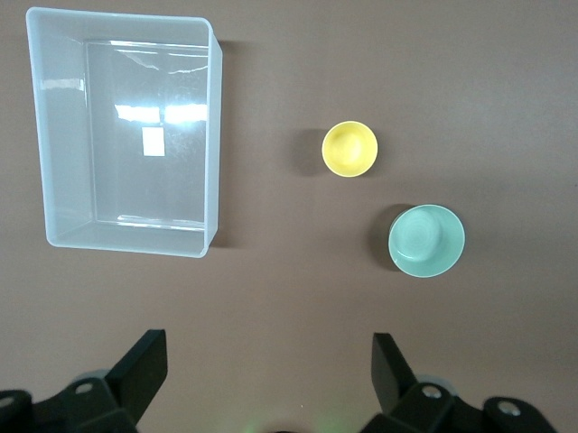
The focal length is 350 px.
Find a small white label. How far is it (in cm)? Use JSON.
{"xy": [153, 134], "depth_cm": 57.4}
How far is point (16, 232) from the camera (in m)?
0.616
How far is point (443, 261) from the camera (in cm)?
57.0
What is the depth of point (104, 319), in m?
0.648
